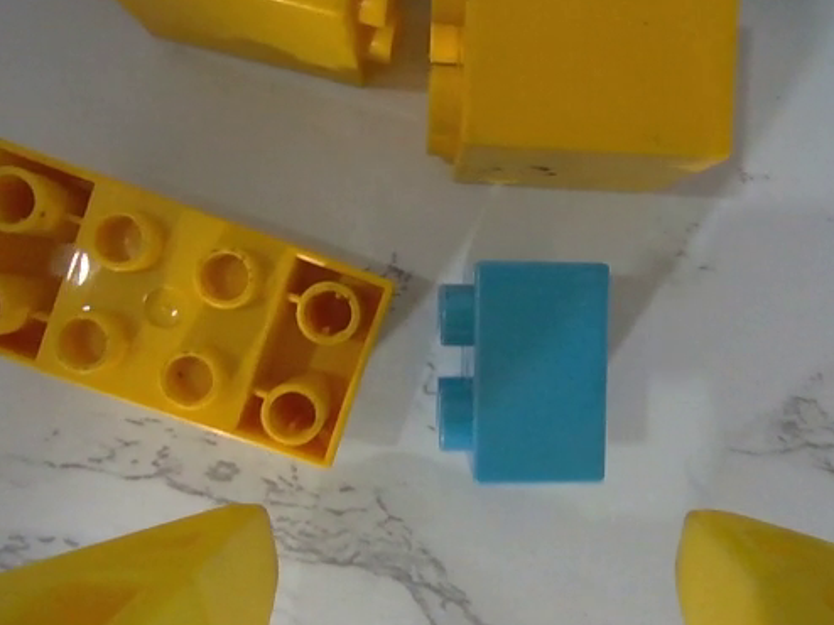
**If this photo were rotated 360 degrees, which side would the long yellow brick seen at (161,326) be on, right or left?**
Left.

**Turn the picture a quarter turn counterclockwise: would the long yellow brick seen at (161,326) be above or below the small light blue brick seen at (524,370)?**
Below.

